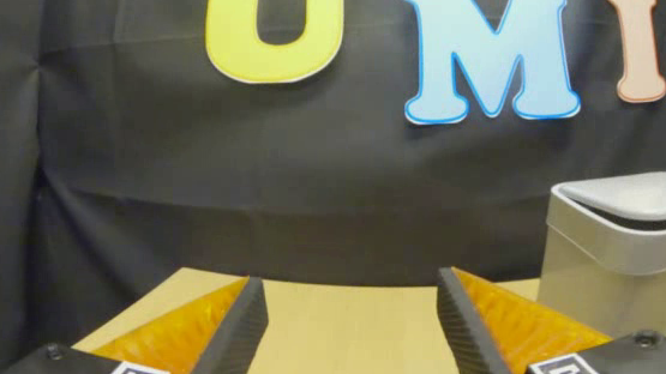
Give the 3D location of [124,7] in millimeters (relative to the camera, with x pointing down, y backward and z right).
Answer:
(-470, -745, -525)

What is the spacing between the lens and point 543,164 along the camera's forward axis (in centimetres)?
76.6

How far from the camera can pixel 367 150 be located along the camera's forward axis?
780mm

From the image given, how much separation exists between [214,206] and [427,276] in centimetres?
51.3

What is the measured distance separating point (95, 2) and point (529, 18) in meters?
1.076

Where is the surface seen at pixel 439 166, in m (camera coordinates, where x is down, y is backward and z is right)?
(-0.044, -0.772, 0.220)

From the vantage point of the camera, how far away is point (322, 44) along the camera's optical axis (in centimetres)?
74.3

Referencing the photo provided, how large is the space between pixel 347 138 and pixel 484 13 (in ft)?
1.439

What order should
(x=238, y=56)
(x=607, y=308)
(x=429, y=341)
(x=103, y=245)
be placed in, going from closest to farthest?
(x=607, y=308)
(x=429, y=341)
(x=238, y=56)
(x=103, y=245)

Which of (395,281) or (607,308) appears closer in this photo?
(607,308)

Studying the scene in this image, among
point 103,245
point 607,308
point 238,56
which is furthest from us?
point 103,245

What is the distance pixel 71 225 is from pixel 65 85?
0.431 m

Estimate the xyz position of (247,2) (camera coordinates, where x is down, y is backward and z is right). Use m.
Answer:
(-0.440, -0.719, -0.188)

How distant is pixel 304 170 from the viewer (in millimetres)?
801

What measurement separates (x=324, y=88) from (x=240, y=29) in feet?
0.772

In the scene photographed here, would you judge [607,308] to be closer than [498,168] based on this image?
Yes

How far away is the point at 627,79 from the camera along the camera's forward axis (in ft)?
2.337

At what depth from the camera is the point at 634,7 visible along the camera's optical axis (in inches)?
26.16

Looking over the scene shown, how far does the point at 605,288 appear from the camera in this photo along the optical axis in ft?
1.118

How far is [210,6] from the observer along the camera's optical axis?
0.721 m

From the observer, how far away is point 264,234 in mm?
851

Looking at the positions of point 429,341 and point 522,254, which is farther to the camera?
point 522,254

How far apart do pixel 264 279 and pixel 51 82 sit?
80.9 cm
